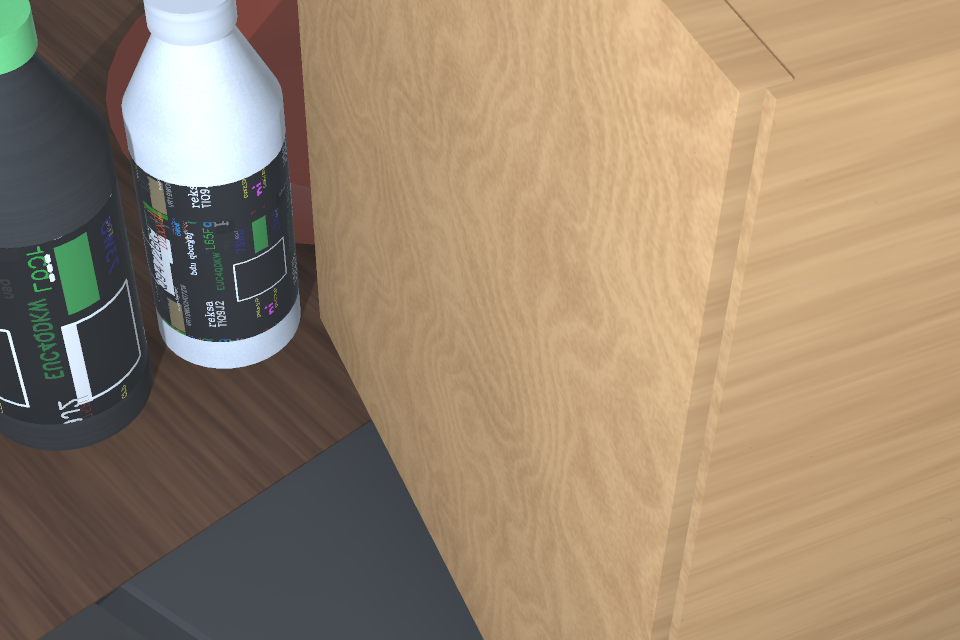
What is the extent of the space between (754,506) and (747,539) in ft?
0.041

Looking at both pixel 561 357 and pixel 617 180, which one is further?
pixel 561 357

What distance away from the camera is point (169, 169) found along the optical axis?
1.913ft

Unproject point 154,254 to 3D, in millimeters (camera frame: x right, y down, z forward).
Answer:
(-119, -24, 624)

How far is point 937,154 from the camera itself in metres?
0.322

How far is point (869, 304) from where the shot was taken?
1.141 feet

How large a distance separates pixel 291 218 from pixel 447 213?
171 mm

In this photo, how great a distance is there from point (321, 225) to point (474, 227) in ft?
0.592

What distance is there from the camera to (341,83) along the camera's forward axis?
0.541m

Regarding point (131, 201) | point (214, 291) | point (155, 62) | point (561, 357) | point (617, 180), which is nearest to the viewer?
point (617, 180)

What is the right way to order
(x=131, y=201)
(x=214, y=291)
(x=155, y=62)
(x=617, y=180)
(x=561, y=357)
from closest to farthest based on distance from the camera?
(x=617, y=180), (x=561, y=357), (x=155, y=62), (x=214, y=291), (x=131, y=201)

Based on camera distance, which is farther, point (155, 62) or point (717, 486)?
point (155, 62)

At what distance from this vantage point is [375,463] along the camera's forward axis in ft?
2.050

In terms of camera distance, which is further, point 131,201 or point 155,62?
point 131,201

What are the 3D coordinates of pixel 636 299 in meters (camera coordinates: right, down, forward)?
(0.033, -0.004, 0.363)

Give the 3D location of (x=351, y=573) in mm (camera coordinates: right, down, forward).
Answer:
(-45, 88, 591)

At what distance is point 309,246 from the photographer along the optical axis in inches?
27.62

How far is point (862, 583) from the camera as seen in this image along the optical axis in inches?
17.09

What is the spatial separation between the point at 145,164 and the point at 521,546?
0.646 ft

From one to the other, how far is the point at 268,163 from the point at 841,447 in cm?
27.6

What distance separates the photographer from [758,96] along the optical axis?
29.6 centimetres

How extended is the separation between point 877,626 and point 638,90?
0.192 meters

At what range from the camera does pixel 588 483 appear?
42.6 cm
